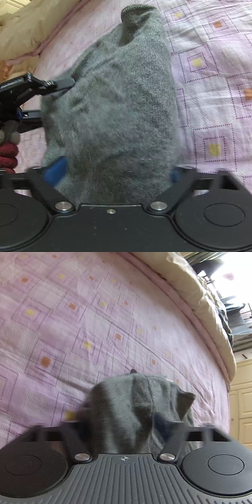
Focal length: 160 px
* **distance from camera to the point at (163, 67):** 0.147 m
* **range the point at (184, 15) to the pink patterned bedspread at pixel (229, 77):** 0.111 m
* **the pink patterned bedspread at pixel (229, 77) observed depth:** 0.128 m
